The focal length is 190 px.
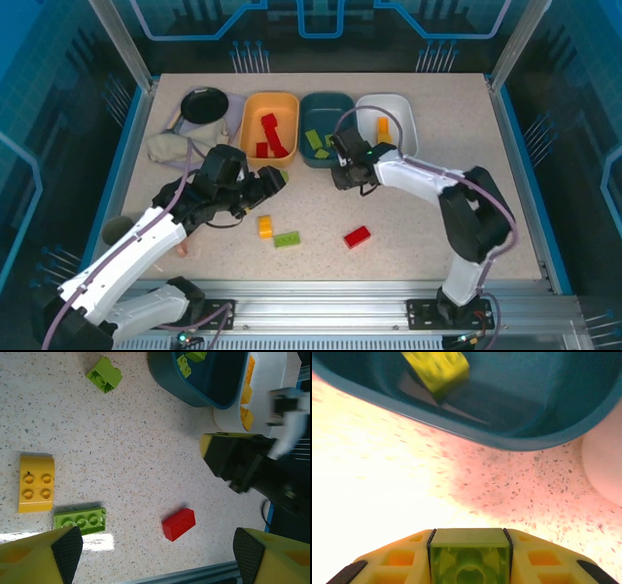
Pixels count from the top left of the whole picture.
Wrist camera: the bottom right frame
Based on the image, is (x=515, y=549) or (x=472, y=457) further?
(x=472, y=457)

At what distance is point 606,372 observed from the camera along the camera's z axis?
0.091 meters

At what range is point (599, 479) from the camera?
144 mm

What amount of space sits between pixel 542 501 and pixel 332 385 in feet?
0.481

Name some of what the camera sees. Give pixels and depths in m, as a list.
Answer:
- dark teal container (515, 420): 0.142 m
- light green lego (469, 538): 0.077 m

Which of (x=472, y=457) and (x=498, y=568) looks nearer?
(x=498, y=568)

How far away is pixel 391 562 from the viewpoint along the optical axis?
2.77 inches

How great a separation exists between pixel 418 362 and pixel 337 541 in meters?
0.149

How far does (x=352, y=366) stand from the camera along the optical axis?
0.373ft

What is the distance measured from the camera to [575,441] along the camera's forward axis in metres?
0.145

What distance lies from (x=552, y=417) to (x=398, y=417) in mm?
115

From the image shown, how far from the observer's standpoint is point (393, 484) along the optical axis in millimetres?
148

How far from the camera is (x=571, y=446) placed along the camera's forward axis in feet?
0.476

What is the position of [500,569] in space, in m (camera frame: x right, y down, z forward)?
(0.013, 0.038, 0.072)

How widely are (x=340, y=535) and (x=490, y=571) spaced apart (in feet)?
0.440

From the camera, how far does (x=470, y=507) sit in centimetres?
14.7

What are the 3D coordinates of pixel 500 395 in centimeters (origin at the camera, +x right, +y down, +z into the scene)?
(2.5, -5.7, 14.3)
